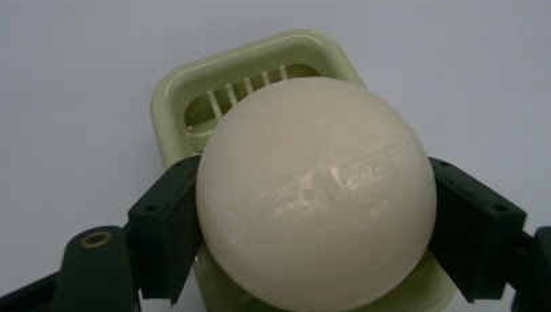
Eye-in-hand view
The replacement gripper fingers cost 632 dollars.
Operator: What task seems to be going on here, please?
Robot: Picking up or placing an item at a dish
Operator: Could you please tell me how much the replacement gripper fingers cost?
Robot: The replacement gripper fingers cost 632 dollars.
Operator: Distance of the pale green slotted dish at x=192, y=86 relative to pixel x=172, y=255? Roughly is fine.
Robot: about 0.08m
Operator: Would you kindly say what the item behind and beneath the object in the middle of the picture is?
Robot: It is a pale green dish with slots, which looks like a soap dish.
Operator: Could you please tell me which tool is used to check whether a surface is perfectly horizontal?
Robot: A spirit level
Operator: Looking at this photo, what's the depth of the pale green slotted dish at x=192, y=86? Roughly is fine.
Robot: about 0.13m
Operator: What is the distance between the camera and the cream-white egg-shaped ball at x=317, y=195? Roughly is fine.
Robot: about 0.06m
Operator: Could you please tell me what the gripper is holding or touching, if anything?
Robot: The gripper is holding a smooth, rounded, cream-white object between its black fingers.
Operator: Answer this for the image: pixel x=289, y=149 closer to the camera than pixel x=96, y=34? Write 1 for yes and 0 for no.
Robot: 1
